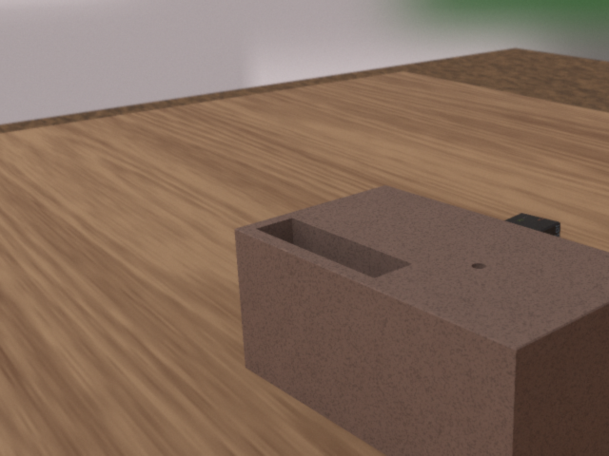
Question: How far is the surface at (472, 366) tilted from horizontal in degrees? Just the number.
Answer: 90

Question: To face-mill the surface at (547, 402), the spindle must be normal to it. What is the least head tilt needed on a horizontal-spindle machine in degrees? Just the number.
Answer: 0

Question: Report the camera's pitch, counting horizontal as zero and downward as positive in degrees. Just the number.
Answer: 20

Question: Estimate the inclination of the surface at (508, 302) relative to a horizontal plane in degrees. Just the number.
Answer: 0

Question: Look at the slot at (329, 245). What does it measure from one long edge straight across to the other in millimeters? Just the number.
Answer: 21

